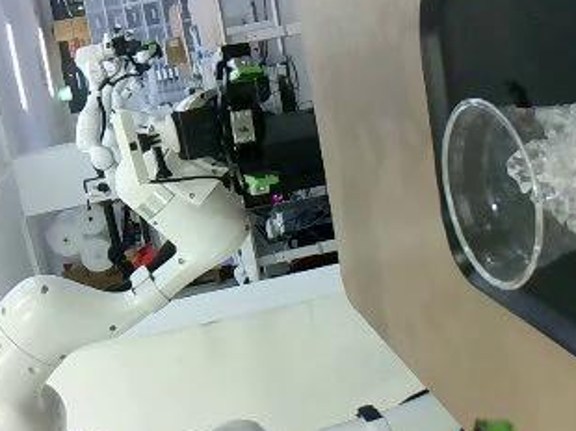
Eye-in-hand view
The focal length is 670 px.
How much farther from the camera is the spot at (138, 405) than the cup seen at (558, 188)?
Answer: 1.63 metres.
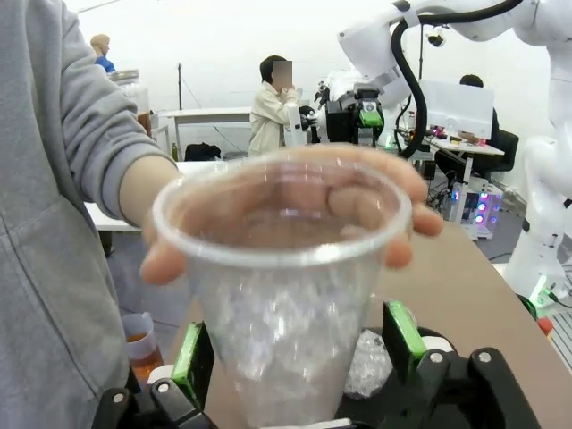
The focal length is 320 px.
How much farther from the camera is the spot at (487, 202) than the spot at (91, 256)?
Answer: 2.09 metres.
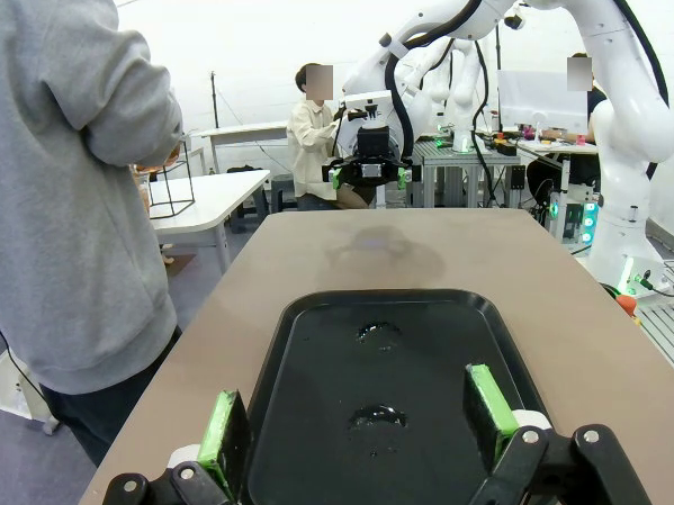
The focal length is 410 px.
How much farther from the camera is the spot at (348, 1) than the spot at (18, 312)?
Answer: 2.88 metres.
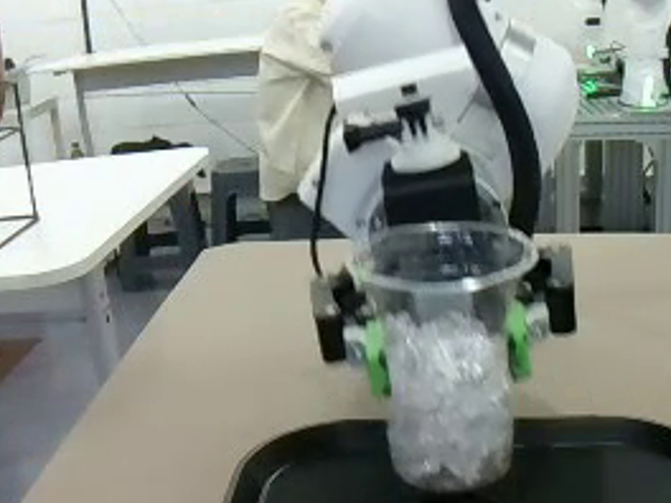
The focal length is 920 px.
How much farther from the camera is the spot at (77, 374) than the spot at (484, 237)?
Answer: 2.30 metres.
